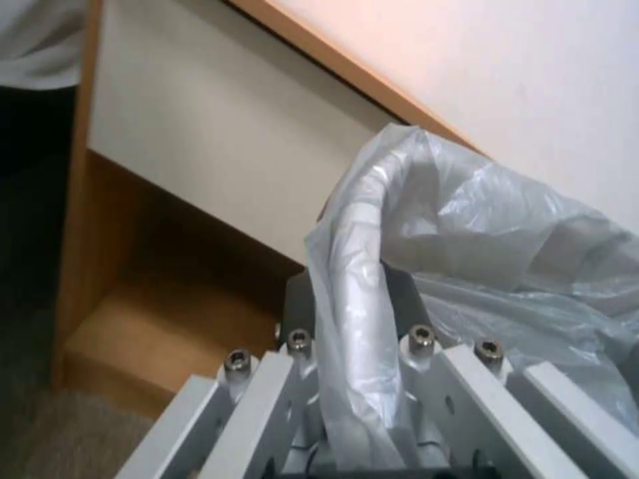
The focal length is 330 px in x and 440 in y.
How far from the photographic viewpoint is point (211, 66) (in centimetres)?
28.9

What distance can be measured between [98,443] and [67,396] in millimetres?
67

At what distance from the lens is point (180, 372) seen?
452mm

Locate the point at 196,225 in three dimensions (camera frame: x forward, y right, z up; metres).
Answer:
(0.666, -0.253, 0.029)

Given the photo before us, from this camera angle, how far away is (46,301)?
0.484 meters

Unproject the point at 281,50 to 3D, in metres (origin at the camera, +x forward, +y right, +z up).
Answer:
(0.284, -0.034, 0.128)

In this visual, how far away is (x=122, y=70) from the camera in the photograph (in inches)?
11.42

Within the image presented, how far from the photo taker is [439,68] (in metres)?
0.593

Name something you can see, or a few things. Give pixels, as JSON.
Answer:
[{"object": "garbage bag", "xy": [466, 219]}]

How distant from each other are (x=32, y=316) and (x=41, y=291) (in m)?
0.037

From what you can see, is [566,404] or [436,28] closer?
[566,404]

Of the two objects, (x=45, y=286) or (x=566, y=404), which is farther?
(x=45, y=286)

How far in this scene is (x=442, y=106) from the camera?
61.5 centimetres

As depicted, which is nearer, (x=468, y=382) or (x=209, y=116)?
(x=468, y=382)

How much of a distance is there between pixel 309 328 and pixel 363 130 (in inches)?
9.06

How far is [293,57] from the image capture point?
286 millimetres

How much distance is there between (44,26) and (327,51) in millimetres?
275

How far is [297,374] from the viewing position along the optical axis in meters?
0.093
